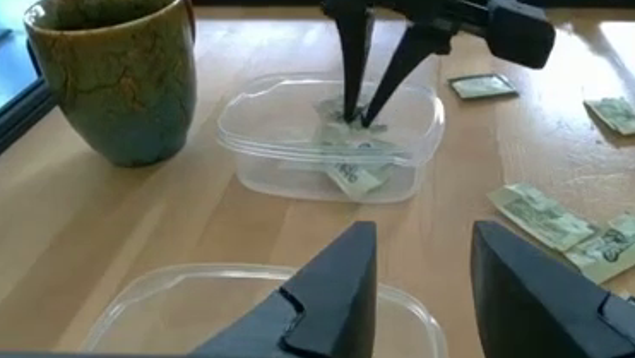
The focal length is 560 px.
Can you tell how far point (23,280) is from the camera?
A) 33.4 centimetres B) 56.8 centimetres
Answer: A)
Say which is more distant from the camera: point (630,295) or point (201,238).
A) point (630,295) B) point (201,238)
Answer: B)
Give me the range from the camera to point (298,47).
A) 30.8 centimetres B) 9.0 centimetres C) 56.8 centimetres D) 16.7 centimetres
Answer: C)
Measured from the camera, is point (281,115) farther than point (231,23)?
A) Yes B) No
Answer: B)
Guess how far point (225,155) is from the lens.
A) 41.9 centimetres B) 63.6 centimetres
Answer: A)
